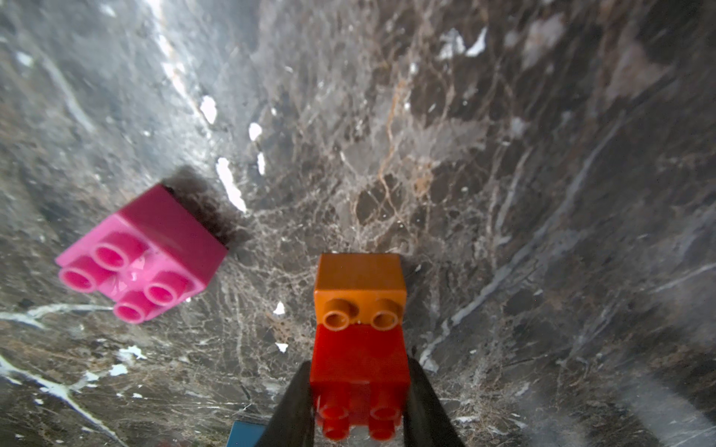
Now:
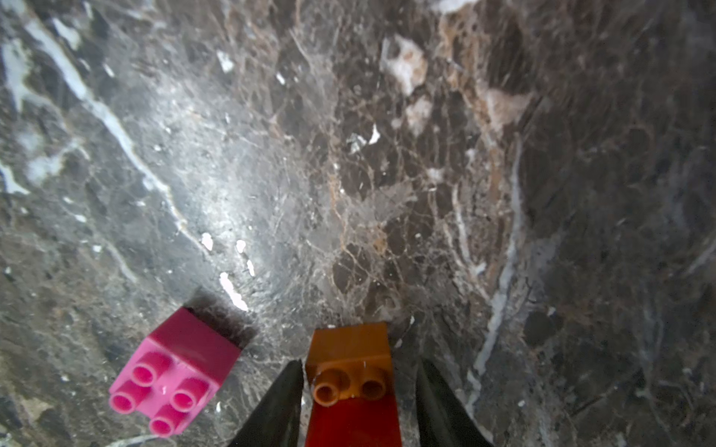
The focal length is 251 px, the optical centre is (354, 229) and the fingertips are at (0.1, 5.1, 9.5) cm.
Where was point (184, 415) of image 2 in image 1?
[159, 307]
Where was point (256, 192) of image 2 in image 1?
[295, 63]
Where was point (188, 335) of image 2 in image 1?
[170, 224]
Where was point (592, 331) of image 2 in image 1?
[558, 314]
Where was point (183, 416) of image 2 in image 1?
[157, 307]
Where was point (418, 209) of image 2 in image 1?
[479, 161]
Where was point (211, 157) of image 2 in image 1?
out of view
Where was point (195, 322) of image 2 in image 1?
[177, 208]
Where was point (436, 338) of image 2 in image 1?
[432, 289]
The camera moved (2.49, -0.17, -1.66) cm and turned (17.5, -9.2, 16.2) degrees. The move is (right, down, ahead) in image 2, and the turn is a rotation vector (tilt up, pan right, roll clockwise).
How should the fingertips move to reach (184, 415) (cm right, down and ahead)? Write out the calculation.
In image 1: (159, 307)
Lens distortion: small
Without the rotation = (159, 307) rotated by (-17.5, 9.2, -16.2) degrees = (230, 442)
Disparity in x = 230 - 184 = 46 px
Pixels from centre = 230 - 354 = -124 px
Depth = (focal length * move right - pixels from centre * move ahead) / disparity = (251 * 2.49 - (-124) * (-1.66)) / 46 = (624.99 - 205.84) / 46 = 419.15 / 46 = 9.1 cm
Right of the camera ~ -6.2 cm
Down from the camera ~ 6.3 cm
Offset = (right, down, depth) - fingertips = (-6.2, 6.3, 9.1) - (0.1, 5.1, 9.5) = (-6.3, 1.2, -0.4) cm
Would closing now pinch that exact spot? no
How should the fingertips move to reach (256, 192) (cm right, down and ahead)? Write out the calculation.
In image 1: (295, 63)
Lens distortion: small
Without the rotation = (295, 63) rotated by (-17.5, 9.2, -16.2) degrees = (314, 173)
Disparity in x = 314 - 256 = 58 px
Pixels from centre = 314 - 354 = -40 px
Depth = (focal length * move right - pixels from centre * move ahead) / disparity = (251 * 2.49 - (-40) * (-1.66)) / 58 = (624.99 - 66.4) / 58 = 558.59 / 58 = 9.6 cm
Right of the camera = (x - centre x) * depth / focal length = (256 - 354) * 9.6 / 251 = -3.7 cm
Down from the camera = (y - centre y) * depth / focal length = (192 - 229) * 9.6 / 251 = -1.4 cm
Offset = (right, down, depth) - fingertips = (-3.7, -1.4, 9.6) - (0.1, 5.1, 9.5) = (-3.8, -6.5, 0.1) cm
Would closing now pinch that exact spot? no
